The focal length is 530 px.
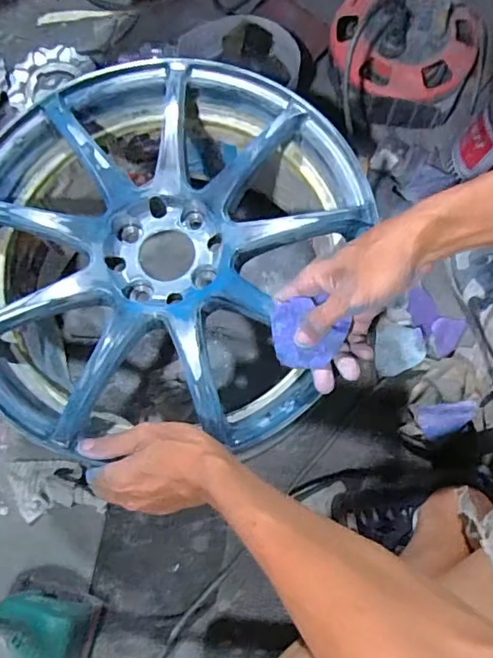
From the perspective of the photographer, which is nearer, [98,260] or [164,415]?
[98,260]

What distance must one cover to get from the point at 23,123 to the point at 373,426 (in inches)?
20.90

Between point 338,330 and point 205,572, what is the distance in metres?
0.376

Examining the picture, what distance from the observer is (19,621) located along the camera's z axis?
1.814 feet

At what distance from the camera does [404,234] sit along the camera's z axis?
38.0cm

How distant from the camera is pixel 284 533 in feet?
1.085

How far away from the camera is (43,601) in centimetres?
60.6

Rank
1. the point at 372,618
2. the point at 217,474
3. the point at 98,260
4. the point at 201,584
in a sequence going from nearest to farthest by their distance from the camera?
the point at 372,618 < the point at 217,474 < the point at 98,260 < the point at 201,584

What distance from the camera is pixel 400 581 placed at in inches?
11.18

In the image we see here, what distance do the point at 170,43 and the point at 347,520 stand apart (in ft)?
2.360

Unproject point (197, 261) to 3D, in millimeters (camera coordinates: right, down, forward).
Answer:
(-51, -73, 566)

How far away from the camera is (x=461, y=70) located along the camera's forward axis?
27.64 inches

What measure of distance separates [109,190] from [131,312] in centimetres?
13.5

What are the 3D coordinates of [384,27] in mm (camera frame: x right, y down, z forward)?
(189, -411, 702)

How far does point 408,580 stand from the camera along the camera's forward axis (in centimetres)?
28.5

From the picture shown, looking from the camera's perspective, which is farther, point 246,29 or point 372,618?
point 246,29

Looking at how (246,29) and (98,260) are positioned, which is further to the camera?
(246,29)

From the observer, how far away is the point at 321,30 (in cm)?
79.3

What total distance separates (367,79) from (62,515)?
2.293ft

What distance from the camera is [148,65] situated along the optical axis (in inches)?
22.71

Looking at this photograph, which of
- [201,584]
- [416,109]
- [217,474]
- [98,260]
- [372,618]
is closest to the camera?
[372,618]

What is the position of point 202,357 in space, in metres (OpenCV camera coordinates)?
(-0.040, 0.026, 0.501)

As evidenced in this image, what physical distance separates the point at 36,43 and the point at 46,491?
65.9 centimetres
